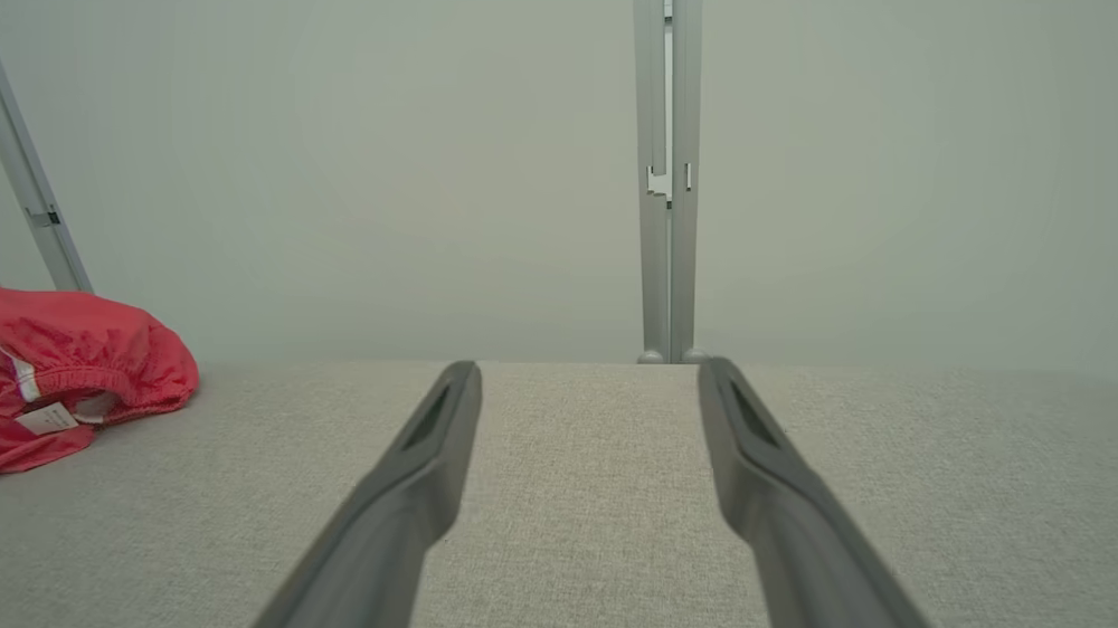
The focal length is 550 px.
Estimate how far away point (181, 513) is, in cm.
33.7
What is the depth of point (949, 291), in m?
0.698
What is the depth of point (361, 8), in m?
0.679
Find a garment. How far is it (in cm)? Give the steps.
Location: (11, 369)
Endpoints: (12, 290), (30, 467)
Span in the image = √((30 − 12)² + (467 − 290)²) = 178 px
Actual span ≈ 13.5 cm
Distance from the camera = focal length × actual span ÷ span in the image = 550 × 13.5 ÷ 178 = 41.7 cm
